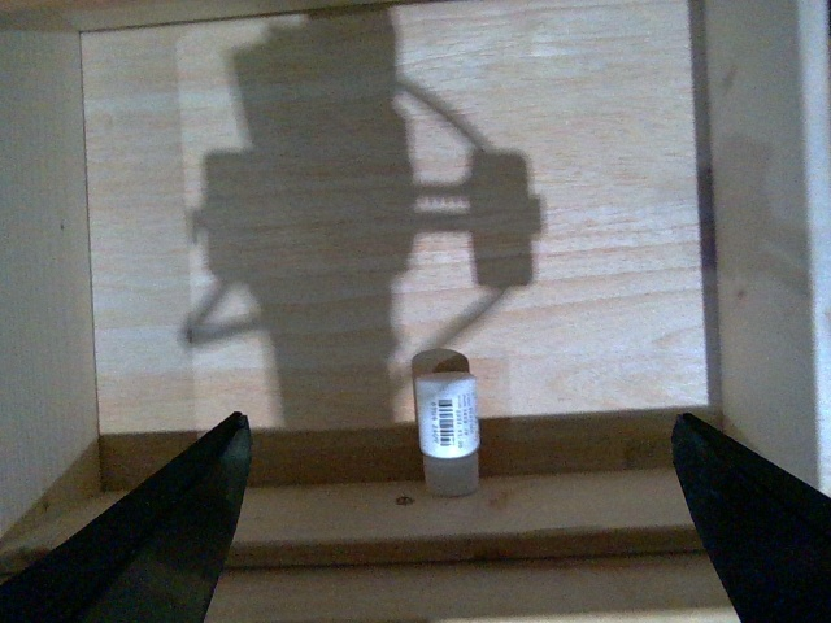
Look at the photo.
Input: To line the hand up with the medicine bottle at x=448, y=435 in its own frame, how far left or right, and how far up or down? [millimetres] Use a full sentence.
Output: The alignment correction needed for the medicine bottle at x=448, y=435 in the end effector's frame is 7 mm right and 99 mm down.
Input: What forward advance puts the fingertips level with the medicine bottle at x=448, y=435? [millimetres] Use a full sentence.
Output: The approach depth from the fingertips to the medicine bottle at x=448, y=435 is about 107 mm.
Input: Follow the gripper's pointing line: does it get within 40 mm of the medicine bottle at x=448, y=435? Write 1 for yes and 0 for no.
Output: 0
